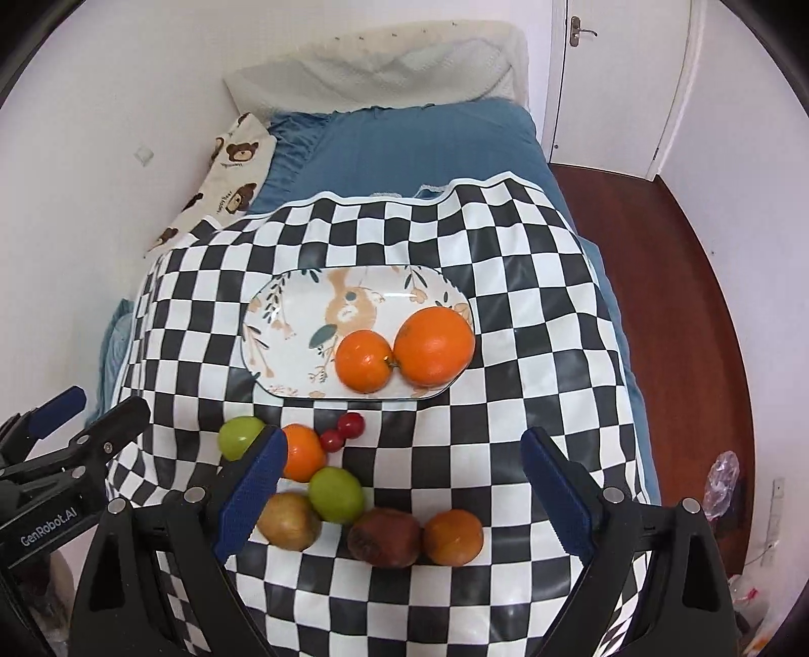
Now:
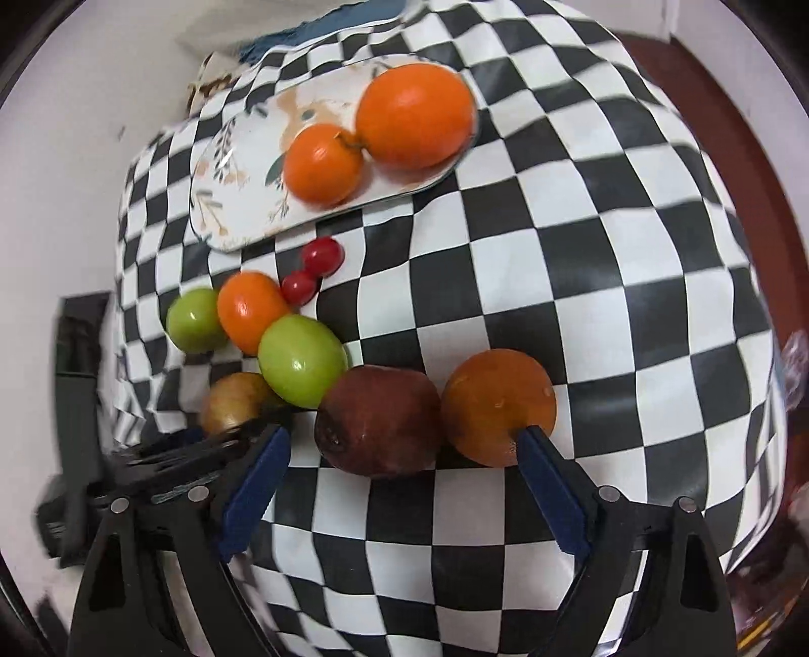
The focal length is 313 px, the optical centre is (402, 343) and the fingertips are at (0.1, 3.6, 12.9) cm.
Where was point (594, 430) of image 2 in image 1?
[504, 551]
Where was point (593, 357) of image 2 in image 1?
[507, 516]
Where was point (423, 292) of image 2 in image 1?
[418, 469]
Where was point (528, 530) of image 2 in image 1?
[462, 600]
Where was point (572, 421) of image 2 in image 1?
[491, 546]
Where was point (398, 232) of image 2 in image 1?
[405, 422]
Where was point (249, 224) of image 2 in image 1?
[292, 375]
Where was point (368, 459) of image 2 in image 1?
[386, 556]
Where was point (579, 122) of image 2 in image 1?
[536, 368]
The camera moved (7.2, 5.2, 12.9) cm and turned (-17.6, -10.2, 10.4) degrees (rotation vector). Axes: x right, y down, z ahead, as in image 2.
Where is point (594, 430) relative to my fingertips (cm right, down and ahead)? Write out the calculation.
Match in image 1: (504, 551)
Lens distortion: too large to triangulate
Depth ≈ 12.4 cm
Right of the camera ≈ 9.1 cm
Down from the camera ≈ 4.2 cm
Offset = (right, down, depth) − fingertips = (9.1, 4.2, 12.4) − (0.1, 3.6, 12.9) = (9.0, 0.6, -0.5) cm
Between the fingers? no
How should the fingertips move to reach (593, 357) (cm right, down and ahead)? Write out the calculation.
Match in image 1: (507, 516)
Lens distortion: too large to triangulate
Depth ≈ 12.7 cm
Right of the camera ≈ 9.0 cm
Down from the camera ≈ 0.7 cm
Offset = (right, down, depth) − fingertips = (9.0, 0.7, 12.7) − (0.1, 3.6, 12.9) = (8.9, -2.9, -0.2) cm
Between the fingers? no
